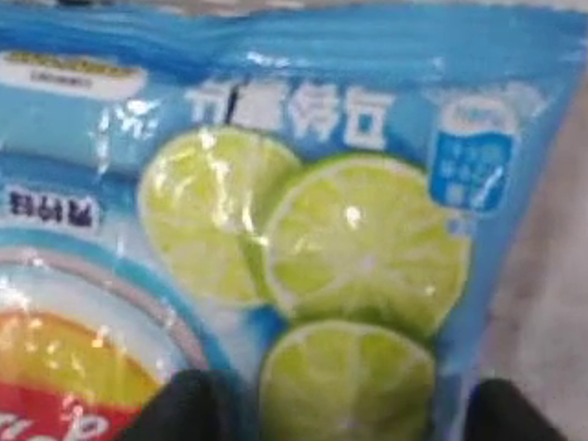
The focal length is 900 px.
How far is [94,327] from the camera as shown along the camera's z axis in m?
0.115

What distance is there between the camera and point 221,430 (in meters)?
0.115

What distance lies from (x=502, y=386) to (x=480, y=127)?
0.108 ft

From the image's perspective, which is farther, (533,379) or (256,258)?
(533,379)

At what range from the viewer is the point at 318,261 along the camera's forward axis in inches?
4.25

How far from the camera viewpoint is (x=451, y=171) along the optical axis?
10.7cm

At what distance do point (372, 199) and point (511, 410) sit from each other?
0.029 metres

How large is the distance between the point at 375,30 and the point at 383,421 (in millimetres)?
47

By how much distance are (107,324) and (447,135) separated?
0.159ft

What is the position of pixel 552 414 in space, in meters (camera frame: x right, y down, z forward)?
(0.042, 0.031, 0.146)

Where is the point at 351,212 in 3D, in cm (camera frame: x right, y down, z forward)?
(0.7, -0.1, 10.7)

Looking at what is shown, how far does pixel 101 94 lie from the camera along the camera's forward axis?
0.114 metres

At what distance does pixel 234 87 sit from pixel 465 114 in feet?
0.092

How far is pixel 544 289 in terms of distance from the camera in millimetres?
146

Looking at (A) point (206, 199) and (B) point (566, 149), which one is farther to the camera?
(B) point (566, 149)

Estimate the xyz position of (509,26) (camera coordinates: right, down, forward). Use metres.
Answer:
(0.025, -0.023, 0.106)

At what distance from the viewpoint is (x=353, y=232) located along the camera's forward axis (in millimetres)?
107

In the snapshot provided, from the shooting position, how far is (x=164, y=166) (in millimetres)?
111

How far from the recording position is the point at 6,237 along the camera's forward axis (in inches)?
4.60

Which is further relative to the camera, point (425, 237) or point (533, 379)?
point (533, 379)
